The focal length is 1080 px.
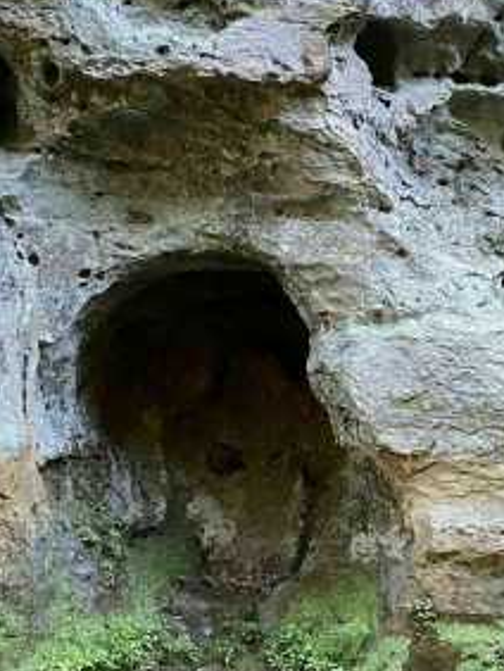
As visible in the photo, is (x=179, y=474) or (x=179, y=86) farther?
(x=179, y=474)

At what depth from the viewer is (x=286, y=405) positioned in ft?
39.8

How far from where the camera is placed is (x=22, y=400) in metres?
9.09

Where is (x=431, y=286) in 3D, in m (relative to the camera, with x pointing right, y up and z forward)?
(1.59, 0.43, 9.72)

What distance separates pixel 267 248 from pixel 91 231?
5.42 feet

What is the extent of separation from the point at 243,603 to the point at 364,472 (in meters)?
2.11

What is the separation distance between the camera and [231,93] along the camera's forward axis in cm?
969

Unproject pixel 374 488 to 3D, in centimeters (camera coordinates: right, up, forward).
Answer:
(109, -138, 971)

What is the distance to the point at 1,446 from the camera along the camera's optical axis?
862 cm

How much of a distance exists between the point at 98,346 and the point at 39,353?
4.26ft

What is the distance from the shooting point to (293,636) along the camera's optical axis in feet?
32.0

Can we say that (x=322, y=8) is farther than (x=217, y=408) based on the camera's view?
No

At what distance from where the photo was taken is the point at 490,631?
8.45 m

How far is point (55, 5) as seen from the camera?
962 centimetres

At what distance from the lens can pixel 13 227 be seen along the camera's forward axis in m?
9.80

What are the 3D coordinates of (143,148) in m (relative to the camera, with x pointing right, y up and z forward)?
(-1.01, 1.73, 10.12)

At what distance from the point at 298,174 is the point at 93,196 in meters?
1.94

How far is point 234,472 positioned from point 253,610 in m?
1.79

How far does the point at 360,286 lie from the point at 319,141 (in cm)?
134

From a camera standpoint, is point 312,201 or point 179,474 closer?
point 312,201

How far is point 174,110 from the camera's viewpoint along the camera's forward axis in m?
9.83
